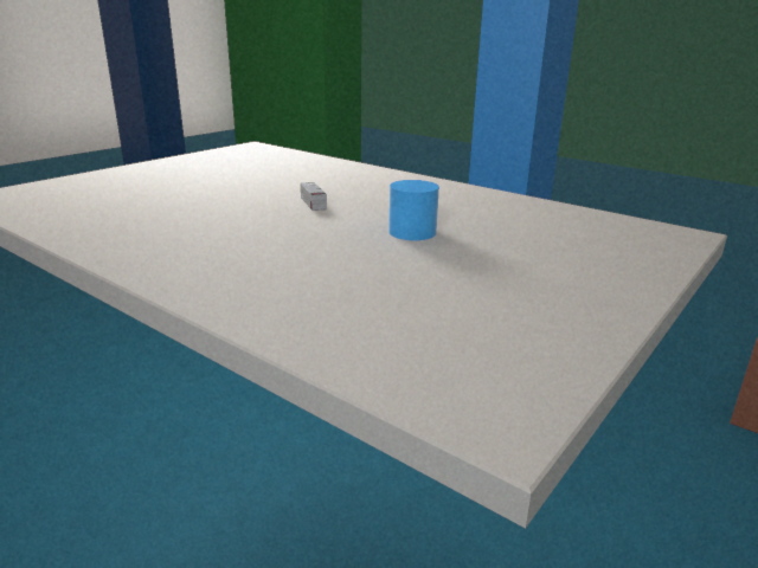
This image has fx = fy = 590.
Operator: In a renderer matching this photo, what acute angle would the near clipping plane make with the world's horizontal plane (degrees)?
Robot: 66 degrees
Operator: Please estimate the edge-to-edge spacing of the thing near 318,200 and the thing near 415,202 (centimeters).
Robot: 11.5 cm
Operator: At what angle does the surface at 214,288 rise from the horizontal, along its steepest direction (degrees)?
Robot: 0 degrees
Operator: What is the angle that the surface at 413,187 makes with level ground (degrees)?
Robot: 1 degree
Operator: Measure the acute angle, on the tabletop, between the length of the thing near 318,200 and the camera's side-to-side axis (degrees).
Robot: 70 degrees
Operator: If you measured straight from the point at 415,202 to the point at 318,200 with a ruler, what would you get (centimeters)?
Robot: 17.2 cm
